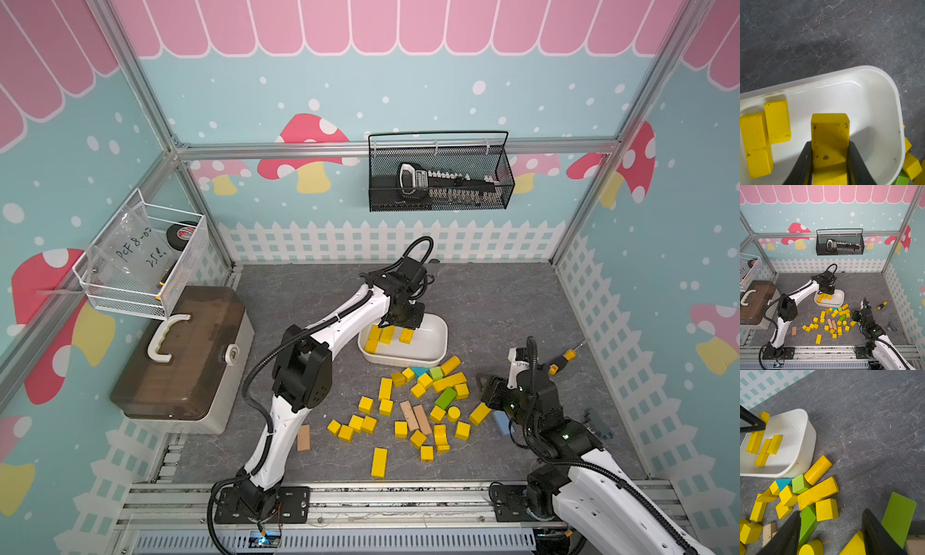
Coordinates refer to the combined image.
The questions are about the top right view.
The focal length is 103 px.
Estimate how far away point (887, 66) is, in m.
0.203
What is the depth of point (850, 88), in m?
0.188
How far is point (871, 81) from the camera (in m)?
0.156
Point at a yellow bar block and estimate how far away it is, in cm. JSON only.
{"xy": [830, 128], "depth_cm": 8.0}
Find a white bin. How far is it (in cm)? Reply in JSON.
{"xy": [872, 71], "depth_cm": 12.9}
